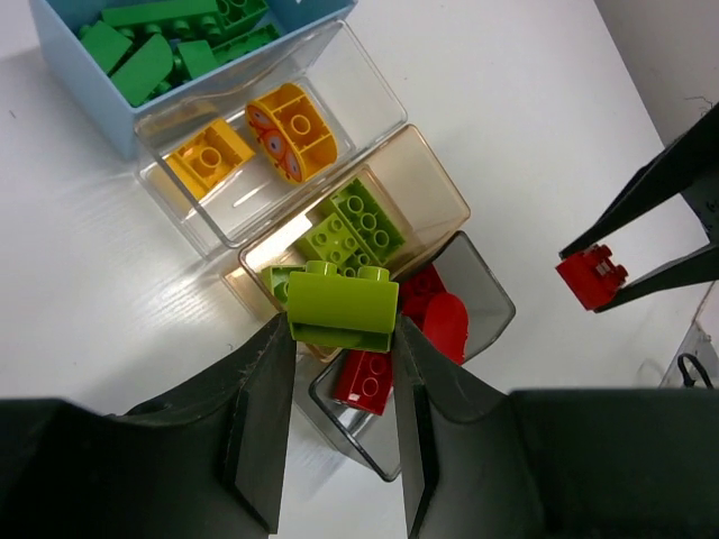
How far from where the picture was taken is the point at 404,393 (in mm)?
102

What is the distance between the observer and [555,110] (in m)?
0.505

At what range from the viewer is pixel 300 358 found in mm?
308

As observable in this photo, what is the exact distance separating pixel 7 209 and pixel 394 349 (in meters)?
0.239

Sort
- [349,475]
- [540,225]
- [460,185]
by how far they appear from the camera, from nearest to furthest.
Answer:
[349,475] < [460,185] < [540,225]

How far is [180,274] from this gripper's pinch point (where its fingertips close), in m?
0.171

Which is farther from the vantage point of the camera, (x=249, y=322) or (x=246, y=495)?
(x=249, y=322)

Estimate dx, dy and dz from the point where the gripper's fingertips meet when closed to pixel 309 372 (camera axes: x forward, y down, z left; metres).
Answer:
(0.153, 0.052, 0.031)

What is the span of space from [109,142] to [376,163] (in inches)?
7.39

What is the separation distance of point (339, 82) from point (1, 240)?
25.6 centimetres

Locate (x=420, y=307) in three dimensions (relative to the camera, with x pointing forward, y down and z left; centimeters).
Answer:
(30.9, 2.6, -4.0)

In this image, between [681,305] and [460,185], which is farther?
[681,305]

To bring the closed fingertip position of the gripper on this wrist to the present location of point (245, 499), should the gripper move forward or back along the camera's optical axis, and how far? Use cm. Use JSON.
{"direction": "back", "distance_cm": 6.8}

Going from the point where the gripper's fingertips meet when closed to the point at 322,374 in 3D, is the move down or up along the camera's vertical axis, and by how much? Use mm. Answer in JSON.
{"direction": "down", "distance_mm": 41}

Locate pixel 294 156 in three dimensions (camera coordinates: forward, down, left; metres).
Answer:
(0.286, -0.074, 0.045)

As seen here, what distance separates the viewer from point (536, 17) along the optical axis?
0.512 m

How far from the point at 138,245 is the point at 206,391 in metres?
0.219

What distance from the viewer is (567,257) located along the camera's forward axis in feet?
0.875

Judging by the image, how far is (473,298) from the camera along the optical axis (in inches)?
13.84

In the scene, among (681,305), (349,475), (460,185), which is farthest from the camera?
(681,305)

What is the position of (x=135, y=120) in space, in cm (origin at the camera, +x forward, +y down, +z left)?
(21.8, -7.5, 11.4)

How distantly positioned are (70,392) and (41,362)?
0.074ft

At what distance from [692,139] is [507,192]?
0.240m

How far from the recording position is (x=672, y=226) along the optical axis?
600mm

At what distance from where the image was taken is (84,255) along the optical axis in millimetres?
255

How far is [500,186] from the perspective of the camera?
43.9cm
